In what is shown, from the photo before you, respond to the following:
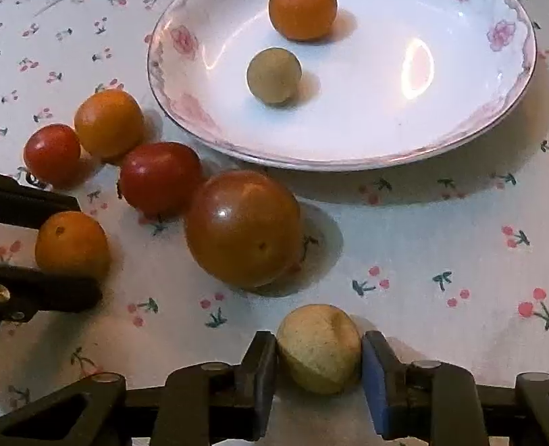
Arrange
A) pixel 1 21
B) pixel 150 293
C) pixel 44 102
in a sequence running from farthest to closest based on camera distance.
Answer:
pixel 1 21 > pixel 44 102 > pixel 150 293

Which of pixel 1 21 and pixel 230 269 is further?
pixel 1 21

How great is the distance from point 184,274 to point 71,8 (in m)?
0.24

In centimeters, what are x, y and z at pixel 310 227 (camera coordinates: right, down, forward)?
(1.4, 0.2, 19.7)

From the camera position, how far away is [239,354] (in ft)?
0.57

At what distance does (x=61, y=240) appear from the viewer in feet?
0.60

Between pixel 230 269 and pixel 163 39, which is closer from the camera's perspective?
pixel 230 269

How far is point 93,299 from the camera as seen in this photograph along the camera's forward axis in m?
0.18

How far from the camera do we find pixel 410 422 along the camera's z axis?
93 millimetres

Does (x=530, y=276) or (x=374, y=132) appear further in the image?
(x=374, y=132)

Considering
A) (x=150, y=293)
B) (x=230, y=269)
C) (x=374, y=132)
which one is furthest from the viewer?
(x=374, y=132)

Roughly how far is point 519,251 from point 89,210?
18.4 cm

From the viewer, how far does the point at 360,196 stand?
0.20m

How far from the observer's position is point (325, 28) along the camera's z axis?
23.9cm

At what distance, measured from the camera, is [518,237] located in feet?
0.59

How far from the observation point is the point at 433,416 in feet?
0.25

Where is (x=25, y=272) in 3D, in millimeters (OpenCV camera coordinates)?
(-87, 17, 159)

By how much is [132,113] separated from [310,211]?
9.4 centimetres

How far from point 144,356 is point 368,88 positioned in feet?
0.50

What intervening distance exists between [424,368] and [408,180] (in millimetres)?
116

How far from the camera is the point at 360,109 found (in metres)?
0.22

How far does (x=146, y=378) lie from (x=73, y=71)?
0.20m

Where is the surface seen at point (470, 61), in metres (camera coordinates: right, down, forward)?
(0.093, -0.078, 0.221)
